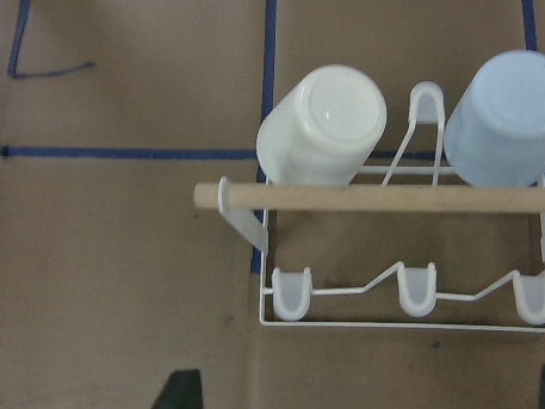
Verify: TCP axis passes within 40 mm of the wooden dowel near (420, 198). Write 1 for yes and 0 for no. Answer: 0
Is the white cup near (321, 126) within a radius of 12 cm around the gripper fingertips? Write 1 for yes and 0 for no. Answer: 0
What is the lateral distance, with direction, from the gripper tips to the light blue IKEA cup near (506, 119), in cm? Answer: Right by 9.6 cm
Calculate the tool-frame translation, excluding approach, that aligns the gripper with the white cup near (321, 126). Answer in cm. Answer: Left by 1.6 cm, up by 7.4 cm
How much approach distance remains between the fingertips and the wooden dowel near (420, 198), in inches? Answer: Approximately 5.0 in
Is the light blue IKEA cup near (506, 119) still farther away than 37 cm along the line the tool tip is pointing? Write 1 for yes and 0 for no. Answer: 0
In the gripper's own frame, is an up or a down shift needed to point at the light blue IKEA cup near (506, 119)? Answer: Up
